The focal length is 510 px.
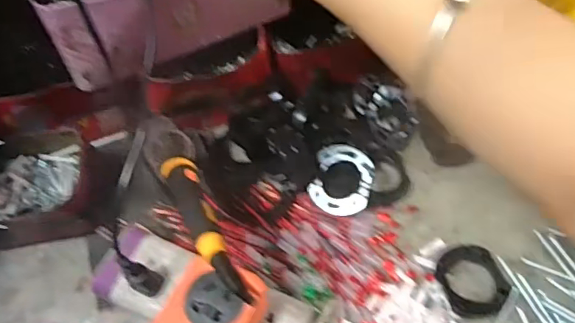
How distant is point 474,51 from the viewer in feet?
0.73

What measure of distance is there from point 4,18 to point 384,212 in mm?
430

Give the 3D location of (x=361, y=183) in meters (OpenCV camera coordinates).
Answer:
(0.064, 0.019, 0.438)

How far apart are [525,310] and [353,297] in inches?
5.20

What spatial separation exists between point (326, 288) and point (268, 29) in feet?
0.82

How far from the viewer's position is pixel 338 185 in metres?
0.44

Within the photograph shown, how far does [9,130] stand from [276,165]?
0.796ft

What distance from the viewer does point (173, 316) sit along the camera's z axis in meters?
0.35

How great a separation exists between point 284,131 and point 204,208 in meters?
0.15

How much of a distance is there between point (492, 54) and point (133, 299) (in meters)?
0.31

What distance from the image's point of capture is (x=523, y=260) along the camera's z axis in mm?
412

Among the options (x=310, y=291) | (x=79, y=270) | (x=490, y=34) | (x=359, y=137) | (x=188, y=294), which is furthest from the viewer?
(x=359, y=137)

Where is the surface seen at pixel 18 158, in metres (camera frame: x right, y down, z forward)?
(-0.250, -0.003, 0.470)

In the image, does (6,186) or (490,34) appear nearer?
(490,34)

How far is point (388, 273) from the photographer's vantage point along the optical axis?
1.360 feet

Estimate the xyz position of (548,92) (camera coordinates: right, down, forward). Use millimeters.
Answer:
(108, -28, 209)

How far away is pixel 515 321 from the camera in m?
0.39

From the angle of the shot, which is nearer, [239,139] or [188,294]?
[188,294]

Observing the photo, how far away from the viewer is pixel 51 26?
0.39m

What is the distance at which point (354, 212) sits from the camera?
0.43 m

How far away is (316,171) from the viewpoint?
0.45 m

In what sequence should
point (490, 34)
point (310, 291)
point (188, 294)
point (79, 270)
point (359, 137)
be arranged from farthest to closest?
1. point (359, 137)
2. point (79, 270)
3. point (310, 291)
4. point (188, 294)
5. point (490, 34)
